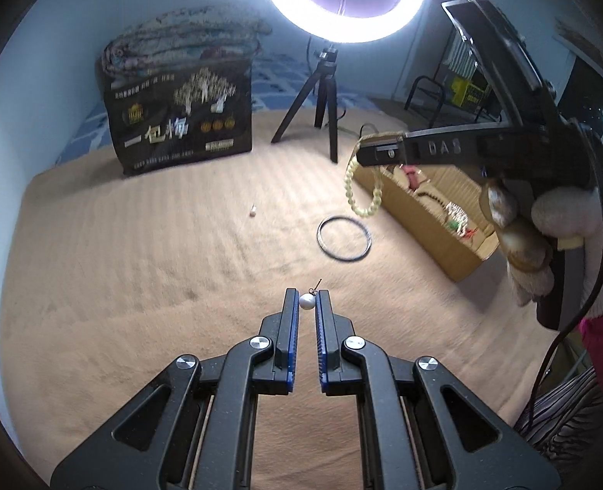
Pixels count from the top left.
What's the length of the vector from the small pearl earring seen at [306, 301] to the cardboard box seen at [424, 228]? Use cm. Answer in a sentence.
Going straight from the small pearl earring seen at [306, 301] to the cardboard box seen at [424, 228] covers 23.9 cm.
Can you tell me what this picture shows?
A gripper holds a small white bead-like piece above a brown surface with a bangle, a black box and an open box of jewelry, while a gloved hand holds another black device with a pale beaded bracelet hanging from it near a lit ring light.
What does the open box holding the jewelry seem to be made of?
It seems to be made of brown cardboard.
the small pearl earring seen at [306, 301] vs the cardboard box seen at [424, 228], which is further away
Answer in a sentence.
Comparing how far the small pearl earring seen at [306, 301] and the cardboard box seen at [424, 228] are from the camera, the farther is the cardboard box.
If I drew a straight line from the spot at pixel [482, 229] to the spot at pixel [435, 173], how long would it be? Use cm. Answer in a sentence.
The 3D distance between the spot at pixel [482, 229] and the spot at pixel [435, 173] comes to 14.2 cm.
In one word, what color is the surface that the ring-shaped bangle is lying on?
Brown
